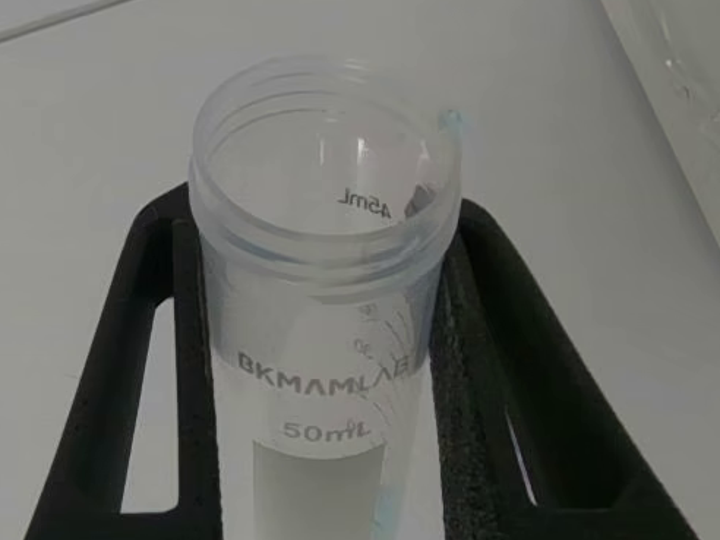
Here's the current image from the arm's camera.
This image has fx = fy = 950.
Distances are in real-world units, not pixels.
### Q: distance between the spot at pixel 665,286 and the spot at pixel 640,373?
approx. 35 mm

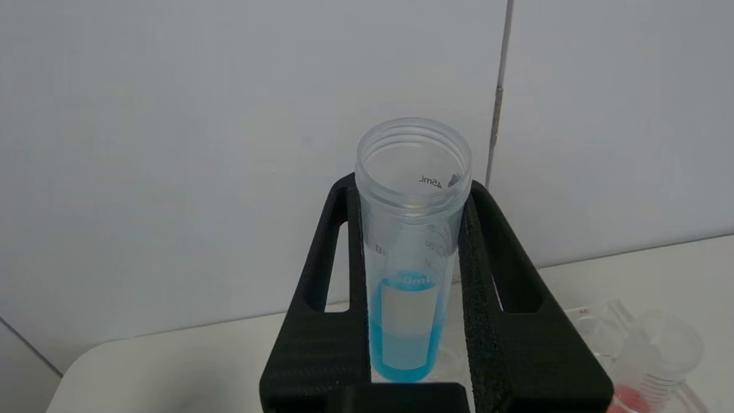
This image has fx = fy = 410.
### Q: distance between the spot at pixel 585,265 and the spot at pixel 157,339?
approx. 427 mm

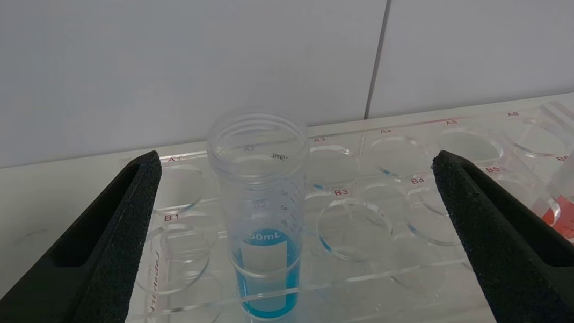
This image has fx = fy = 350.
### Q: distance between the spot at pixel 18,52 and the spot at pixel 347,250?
approx. 244 mm

